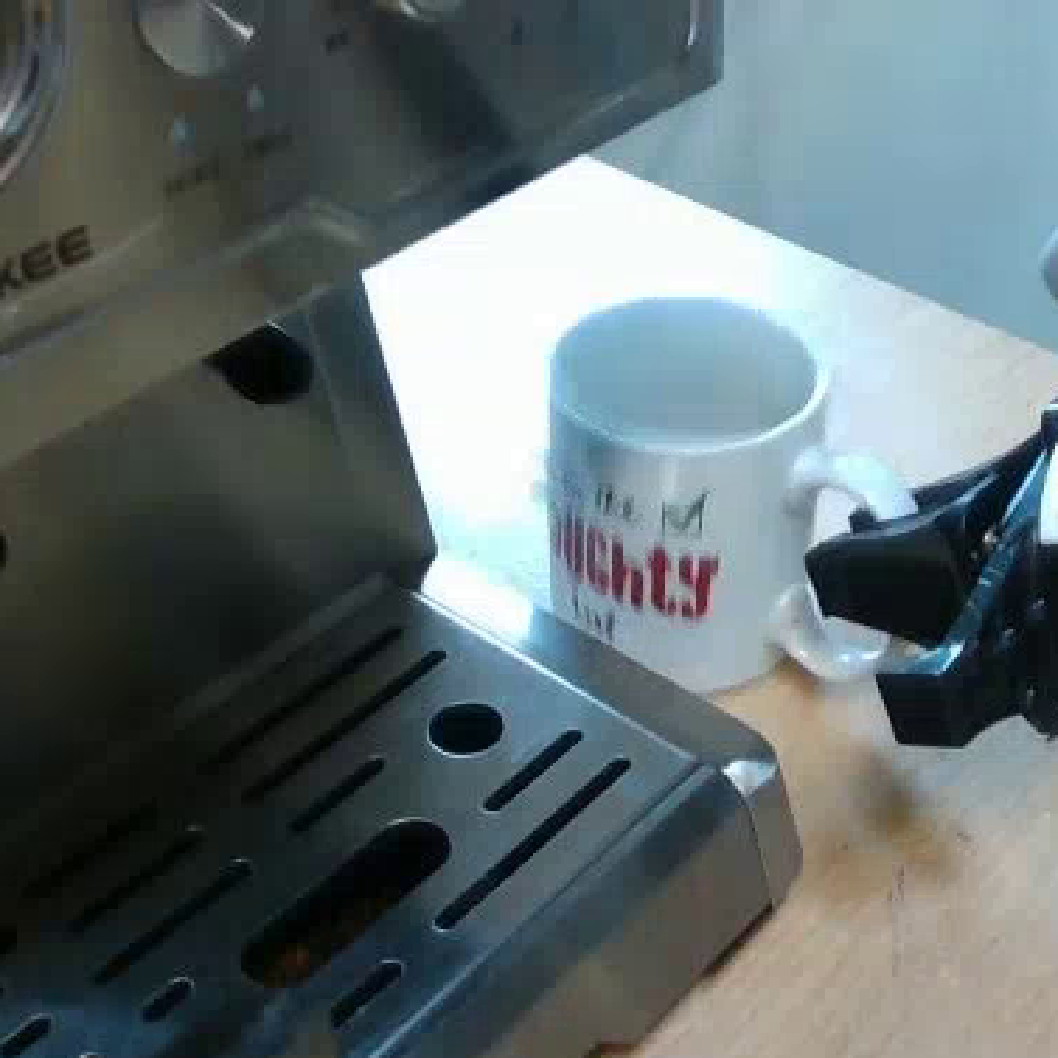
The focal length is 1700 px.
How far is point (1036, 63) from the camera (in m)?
1.366
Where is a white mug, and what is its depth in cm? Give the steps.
Pixel: (674, 492)
Edges: (545, 496), (862, 496)
Size in pixels = 862 − 545 = 317 px
True size ≈ 9.1 cm
Depth = focal length × true size ÷ size in pixels = 1700 × 9.1 ÷ 317 = 48.8 cm
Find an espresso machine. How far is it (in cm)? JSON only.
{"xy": [113, 338], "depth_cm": 22.9}
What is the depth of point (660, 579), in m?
0.482
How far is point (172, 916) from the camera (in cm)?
38.2
